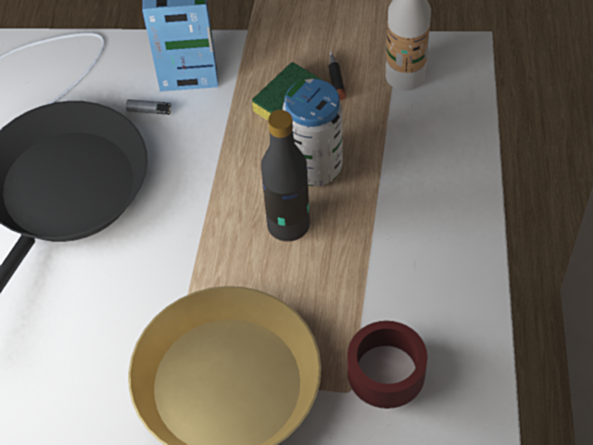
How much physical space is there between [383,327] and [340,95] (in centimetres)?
41.2

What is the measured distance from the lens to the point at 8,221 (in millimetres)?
1574

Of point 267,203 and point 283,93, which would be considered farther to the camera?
point 283,93

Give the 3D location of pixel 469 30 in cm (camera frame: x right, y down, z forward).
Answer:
(43.3, -48.2, 284.7)

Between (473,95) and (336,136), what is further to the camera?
(473,95)

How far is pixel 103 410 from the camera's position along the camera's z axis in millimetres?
1433

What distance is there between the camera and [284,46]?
5.767 ft

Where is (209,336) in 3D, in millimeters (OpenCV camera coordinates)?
(-113, 149, 1480)

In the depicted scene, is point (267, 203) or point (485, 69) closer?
point (267, 203)

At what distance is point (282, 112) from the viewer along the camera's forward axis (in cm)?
139.1

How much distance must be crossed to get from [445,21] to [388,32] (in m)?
1.283

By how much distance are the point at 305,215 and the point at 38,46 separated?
55.2 centimetres

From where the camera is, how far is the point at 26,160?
1650mm

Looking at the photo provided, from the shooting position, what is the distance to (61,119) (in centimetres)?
166.5

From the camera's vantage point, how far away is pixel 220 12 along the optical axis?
2.912 metres

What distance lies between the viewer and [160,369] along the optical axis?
145.7 centimetres

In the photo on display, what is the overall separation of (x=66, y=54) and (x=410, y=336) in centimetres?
73.1
